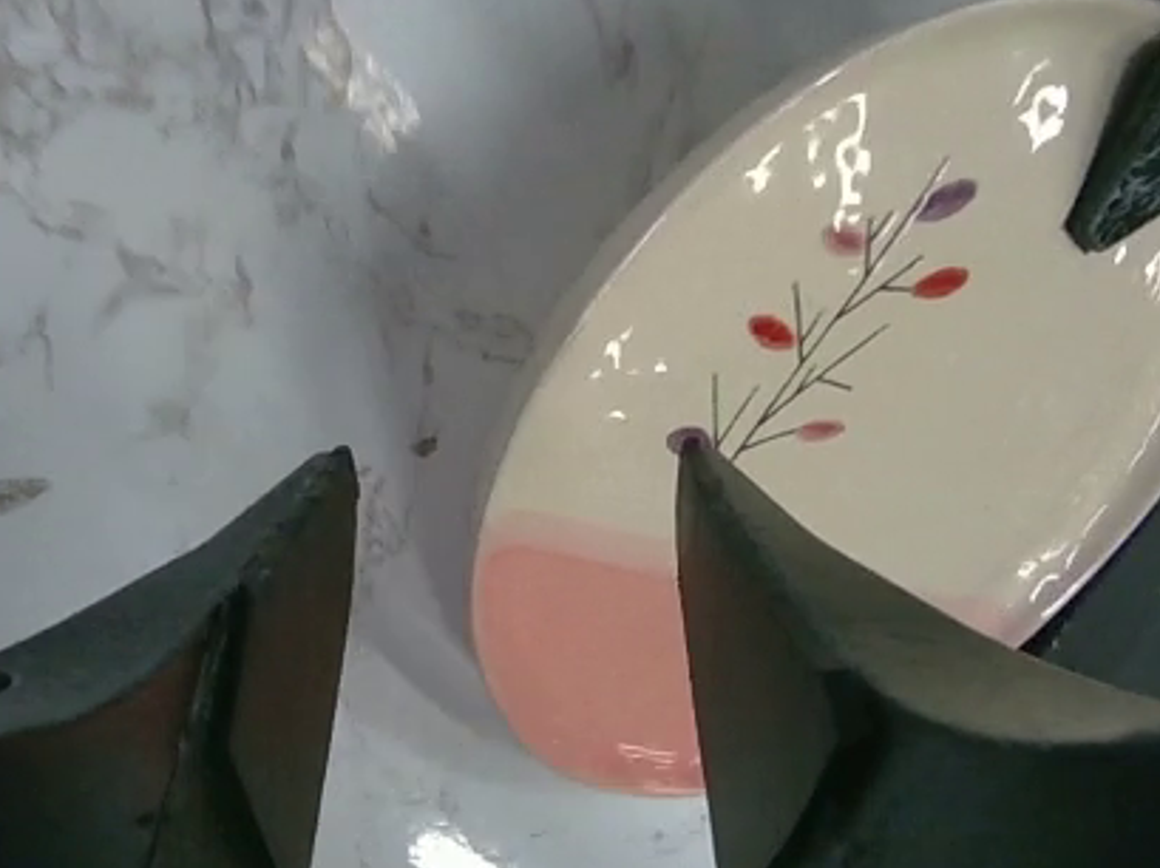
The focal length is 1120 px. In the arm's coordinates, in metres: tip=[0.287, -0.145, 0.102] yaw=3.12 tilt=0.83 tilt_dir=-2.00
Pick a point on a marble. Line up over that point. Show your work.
Marble: at (146, 63)
Spot straight below the gripper: (340, 374)
Offset right in the picture ≈ -0.036 m
Offset up in the picture ≈ 0.062 m
Picture right, in the arm's axes = (cos(yaw), sin(yaw)) = (cos(3.12), sin(3.12)) = (-1.000, 0.022)
Picture up, in the arm's axes = (-sin(yaw), cos(yaw)) = (-0.022, -1.000)
Move = offset right × picture right + offset up × picture up = -0.036 × (-1.000, 0.022) + 0.062 × (-0.022, -1.000) = (0.035, -0.063) m
New position = tip + move = (0.287, -0.145) + (0.035, -0.063) = (0.322, -0.208) m
Length of the move = √(0.035² + (-0.063)²) = 0.072 m
Lined up before moving (within 0.02 m)? 0.072 ≥ 0.02, so no
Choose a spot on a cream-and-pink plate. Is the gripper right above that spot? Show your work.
Cream-and-pink plate: at (852, 299)
Spot straight below the gripper: (340, 374)
Offset right in the picture ≈ 0.094 m
Offset up in the picture ≈ 0.016 m
Picture right, in the arm's axes = (cos(yaw), sin(yaw)) = (cos(3.12), sin(3.12)) = (-1.000, 0.022)
Picture up, in the arm's axes = (-sin(yaw), cos(yaw)) = (-0.022, -1.000)
Move = offset right × picture right + offset up × picture up = 0.094 × (-1.000, 0.022) + 0.016 × (-0.022, -1.000) = (-0.094, -0.014) m
New position = tip + move = (0.287, -0.145) + (-0.094, -0.014) = (0.193, -0.159) m
Length of the move = √((-0.094)² + (-0.014)²) = 0.095 m
Lined up (within 0.02 m)? 0.095 ≥ 0.02, so no
